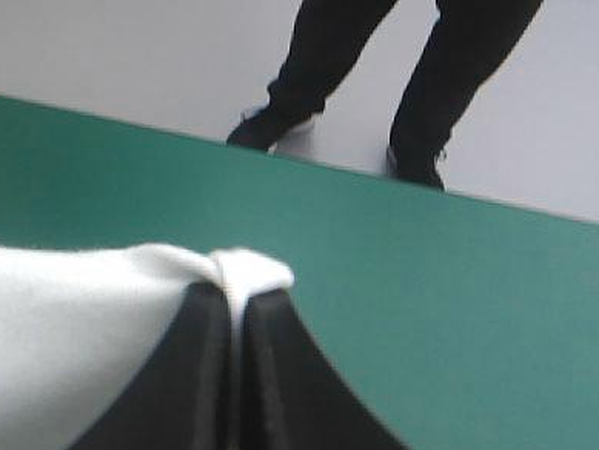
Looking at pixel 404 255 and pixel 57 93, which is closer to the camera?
pixel 404 255

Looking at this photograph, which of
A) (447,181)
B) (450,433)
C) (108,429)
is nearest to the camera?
(108,429)

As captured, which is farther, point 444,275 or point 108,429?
point 444,275

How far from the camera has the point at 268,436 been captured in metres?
0.08

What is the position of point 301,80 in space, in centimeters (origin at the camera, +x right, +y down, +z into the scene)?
(0.4, -28.3, 148.7)

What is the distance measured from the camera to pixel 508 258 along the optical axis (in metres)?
0.71

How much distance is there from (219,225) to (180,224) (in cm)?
3.5

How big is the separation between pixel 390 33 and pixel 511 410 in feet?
5.16

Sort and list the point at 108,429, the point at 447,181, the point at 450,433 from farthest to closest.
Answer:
the point at 447,181, the point at 450,433, the point at 108,429

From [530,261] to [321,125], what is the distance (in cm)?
114.0

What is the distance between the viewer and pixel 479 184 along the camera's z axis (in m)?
1.77

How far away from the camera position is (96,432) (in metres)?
0.08

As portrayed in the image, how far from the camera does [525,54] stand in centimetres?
206.3

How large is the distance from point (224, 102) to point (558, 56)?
90.4 centimetres

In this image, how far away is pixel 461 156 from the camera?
5.938ft

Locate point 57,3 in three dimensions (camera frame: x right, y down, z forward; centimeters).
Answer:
(-68.1, -62.2, 205.2)

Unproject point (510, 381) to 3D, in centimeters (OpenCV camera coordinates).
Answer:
(16.4, 12.1, 64.1)

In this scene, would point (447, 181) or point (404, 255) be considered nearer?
point (404, 255)

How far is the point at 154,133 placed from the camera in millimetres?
750

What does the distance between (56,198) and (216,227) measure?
0.500 feet

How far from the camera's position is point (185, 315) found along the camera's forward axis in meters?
0.10

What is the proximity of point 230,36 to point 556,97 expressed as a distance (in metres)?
0.86

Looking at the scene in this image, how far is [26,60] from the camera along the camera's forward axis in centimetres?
190.0
